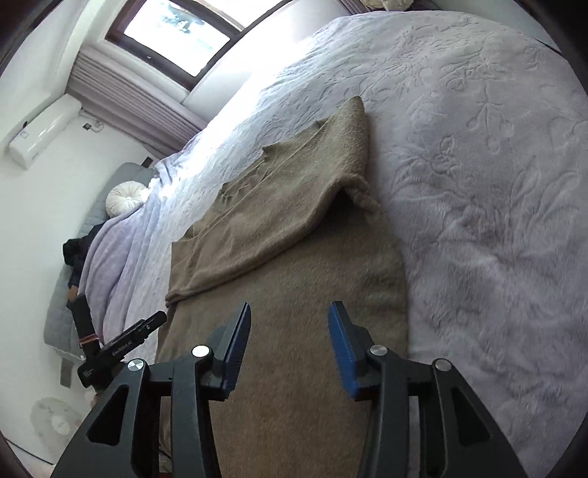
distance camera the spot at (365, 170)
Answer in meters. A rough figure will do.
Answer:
around 0.17 m
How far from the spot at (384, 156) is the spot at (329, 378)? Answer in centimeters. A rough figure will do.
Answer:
around 17 cm
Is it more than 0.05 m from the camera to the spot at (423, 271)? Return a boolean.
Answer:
true
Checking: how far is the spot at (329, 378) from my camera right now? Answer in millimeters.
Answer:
around 114 mm
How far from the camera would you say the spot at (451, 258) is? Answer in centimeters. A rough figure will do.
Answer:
around 10 cm
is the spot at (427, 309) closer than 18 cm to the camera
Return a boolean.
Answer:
true
